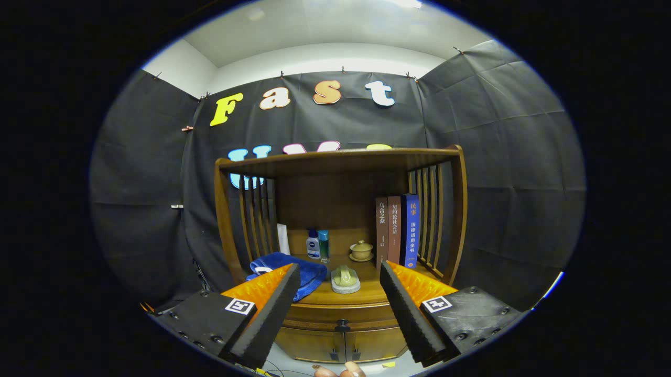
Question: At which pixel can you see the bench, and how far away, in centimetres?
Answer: Bench not visible

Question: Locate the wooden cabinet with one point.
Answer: x=338, y=309

